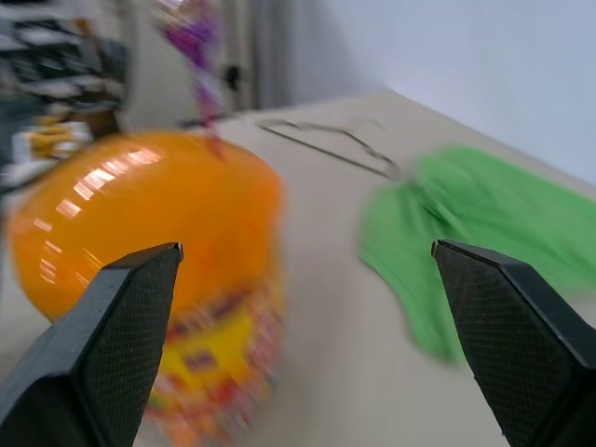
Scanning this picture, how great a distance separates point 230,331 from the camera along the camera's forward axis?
7.85 inches

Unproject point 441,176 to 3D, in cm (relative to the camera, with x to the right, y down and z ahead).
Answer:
(21.8, -6.6, 52.0)

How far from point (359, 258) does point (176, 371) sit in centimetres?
26.4

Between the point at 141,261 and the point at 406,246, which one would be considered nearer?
the point at 141,261

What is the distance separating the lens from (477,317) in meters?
0.081

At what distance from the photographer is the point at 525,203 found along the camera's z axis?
0.481 meters

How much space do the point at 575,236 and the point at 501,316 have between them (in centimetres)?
46.7

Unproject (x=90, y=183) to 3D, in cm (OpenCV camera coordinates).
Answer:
(-10.6, -2.1, 19.3)

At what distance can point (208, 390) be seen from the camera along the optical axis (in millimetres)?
225

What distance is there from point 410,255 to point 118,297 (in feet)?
1.273

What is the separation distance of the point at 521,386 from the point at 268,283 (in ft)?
0.481

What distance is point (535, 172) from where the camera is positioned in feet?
1.907

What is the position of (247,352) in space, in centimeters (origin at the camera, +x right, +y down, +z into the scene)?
(-2.6, 7.9, 22.1)

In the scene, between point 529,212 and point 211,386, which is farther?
point 529,212

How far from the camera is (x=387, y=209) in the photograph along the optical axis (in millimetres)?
488

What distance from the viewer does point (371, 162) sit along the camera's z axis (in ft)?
1.967

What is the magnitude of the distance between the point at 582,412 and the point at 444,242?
5.1 cm

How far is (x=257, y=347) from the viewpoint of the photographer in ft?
0.744

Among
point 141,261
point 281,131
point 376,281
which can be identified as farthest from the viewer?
point 281,131

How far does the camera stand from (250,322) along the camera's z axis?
20.6 centimetres

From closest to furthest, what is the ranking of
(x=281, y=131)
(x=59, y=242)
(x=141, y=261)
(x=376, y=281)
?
(x=141, y=261), (x=59, y=242), (x=376, y=281), (x=281, y=131)

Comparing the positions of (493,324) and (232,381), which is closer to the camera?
(493,324)

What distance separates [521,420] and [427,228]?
0.411 metres
